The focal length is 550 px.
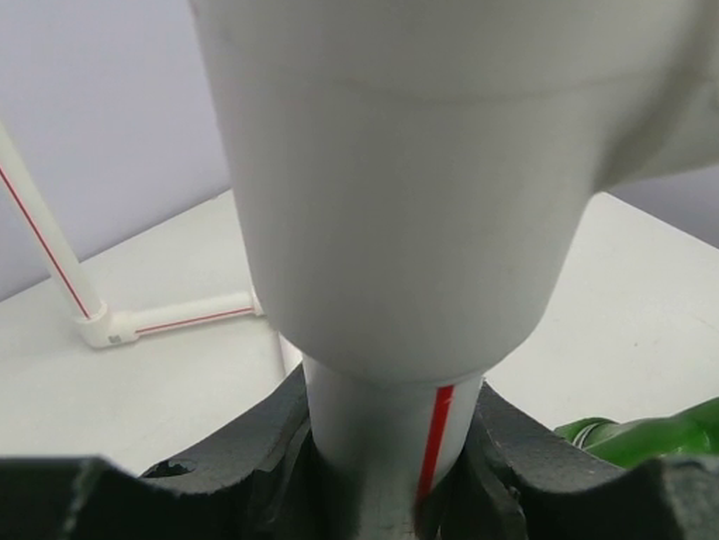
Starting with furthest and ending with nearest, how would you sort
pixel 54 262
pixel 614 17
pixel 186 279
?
1. pixel 186 279
2. pixel 54 262
3. pixel 614 17

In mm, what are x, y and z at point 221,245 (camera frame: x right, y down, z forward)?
(-163, -29, 671)

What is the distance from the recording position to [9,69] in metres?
0.514

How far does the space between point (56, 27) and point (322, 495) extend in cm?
56.1

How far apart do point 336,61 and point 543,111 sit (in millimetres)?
18

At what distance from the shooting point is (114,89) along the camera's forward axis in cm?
58.6

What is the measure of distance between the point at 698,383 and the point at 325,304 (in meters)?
0.586

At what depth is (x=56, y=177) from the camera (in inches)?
23.25

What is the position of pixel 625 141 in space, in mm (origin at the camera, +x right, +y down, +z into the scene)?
(26, -13, 53)

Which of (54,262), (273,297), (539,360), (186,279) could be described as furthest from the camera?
(186,279)

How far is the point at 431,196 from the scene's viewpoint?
0.051m

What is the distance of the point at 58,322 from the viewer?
0.586 metres

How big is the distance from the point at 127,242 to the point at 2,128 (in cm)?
28.8

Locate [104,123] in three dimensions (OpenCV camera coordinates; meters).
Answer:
(-0.264, -0.152, 0.597)

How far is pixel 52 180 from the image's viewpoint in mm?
589

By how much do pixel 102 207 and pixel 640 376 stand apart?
610 mm

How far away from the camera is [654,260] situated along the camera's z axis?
65.3cm

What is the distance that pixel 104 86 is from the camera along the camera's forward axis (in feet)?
1.897

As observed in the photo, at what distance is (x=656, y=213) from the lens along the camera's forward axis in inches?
29.60

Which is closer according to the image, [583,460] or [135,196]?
[583,460]

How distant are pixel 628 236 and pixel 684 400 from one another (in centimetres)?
24.2

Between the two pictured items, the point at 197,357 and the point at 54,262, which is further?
the point at 197,357

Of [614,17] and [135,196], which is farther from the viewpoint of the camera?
[135,196]
